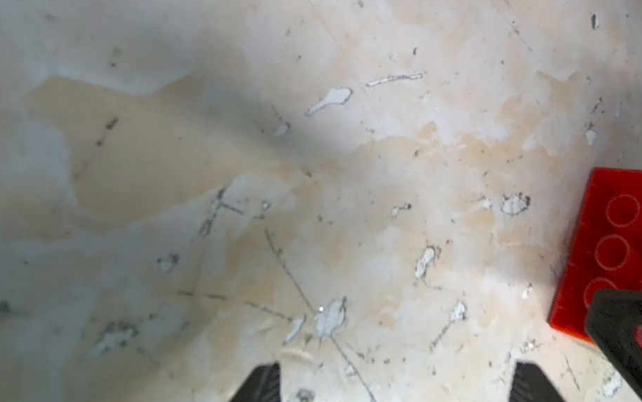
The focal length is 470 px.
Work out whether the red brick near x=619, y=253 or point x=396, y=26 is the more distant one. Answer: the red brick near x=619, y=253
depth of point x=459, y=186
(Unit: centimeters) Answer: around 15.0 centimeters
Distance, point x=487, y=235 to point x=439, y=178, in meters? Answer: around 0.029 meters
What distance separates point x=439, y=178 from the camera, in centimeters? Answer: around 14.7 centimeters
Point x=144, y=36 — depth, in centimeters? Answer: around 10.7 centimeters
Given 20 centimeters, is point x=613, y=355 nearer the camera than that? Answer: yes
